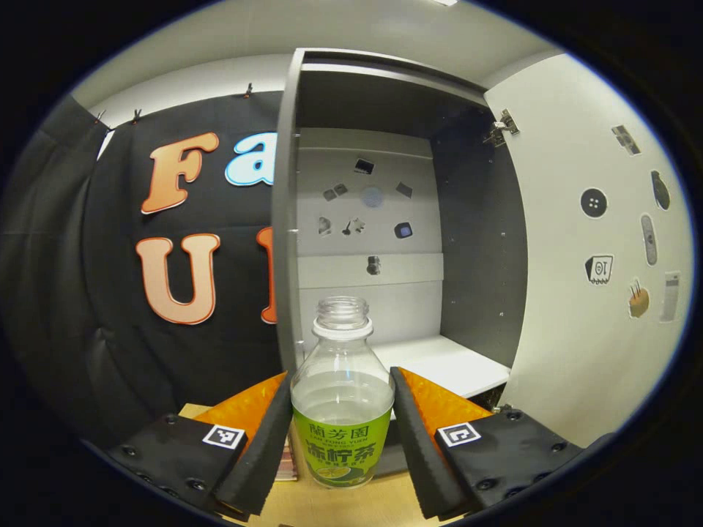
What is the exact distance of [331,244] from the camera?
52.3 centimetres

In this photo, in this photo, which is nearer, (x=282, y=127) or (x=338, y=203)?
(x=282, y=127)

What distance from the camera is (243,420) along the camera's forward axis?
74 mm

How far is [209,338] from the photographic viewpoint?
602 millimetres

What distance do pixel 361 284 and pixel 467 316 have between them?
256 mm

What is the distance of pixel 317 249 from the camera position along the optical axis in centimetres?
51.6

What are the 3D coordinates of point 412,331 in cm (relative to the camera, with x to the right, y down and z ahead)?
(15.6, 19.4, 55.7)

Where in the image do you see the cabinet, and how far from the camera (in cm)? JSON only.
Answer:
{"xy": [387, 220], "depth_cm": 55.1}

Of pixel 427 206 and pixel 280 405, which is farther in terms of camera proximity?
pixel 427 206

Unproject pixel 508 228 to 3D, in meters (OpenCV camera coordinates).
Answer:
(0.280, -0.072, 0.346)

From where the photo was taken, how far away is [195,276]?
0.598 meters

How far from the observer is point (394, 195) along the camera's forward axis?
0.558 meters

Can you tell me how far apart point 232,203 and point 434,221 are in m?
0.589

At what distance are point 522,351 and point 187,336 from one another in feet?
2.863

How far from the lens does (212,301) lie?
0.609m

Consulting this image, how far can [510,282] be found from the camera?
34.4cm

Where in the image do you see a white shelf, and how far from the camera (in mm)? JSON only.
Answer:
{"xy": [442, 362], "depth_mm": 398}

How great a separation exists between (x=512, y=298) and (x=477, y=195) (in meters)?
0.245

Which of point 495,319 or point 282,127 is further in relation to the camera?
point 495,319
